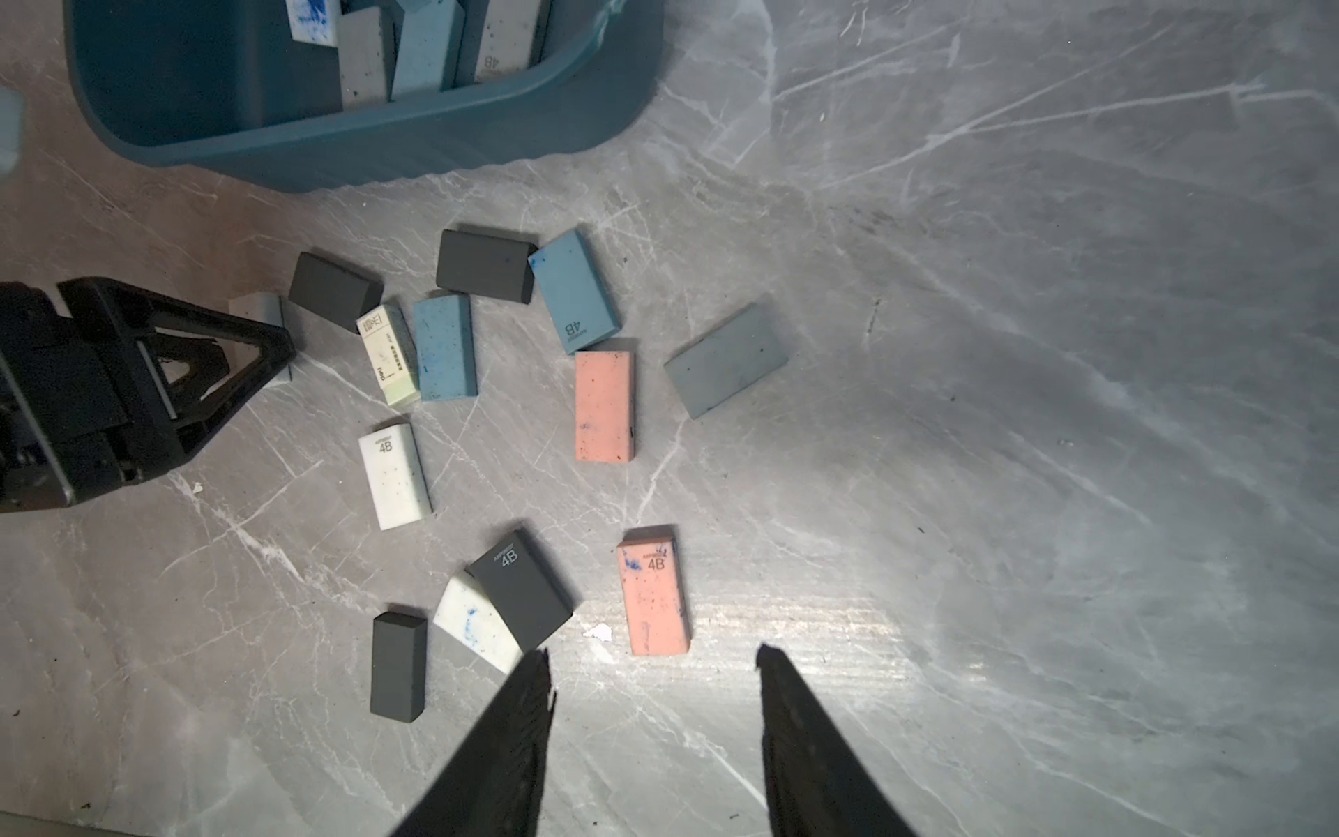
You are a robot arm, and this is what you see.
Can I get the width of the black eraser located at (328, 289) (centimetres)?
Around 2.5cm
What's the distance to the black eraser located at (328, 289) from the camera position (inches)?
Around 9.1in
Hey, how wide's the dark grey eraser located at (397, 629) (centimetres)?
Around 2.7cm
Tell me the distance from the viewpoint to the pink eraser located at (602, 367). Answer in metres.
Around 0.199m
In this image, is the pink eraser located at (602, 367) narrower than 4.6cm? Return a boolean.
True
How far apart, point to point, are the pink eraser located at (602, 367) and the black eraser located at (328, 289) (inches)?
Around 5.8in
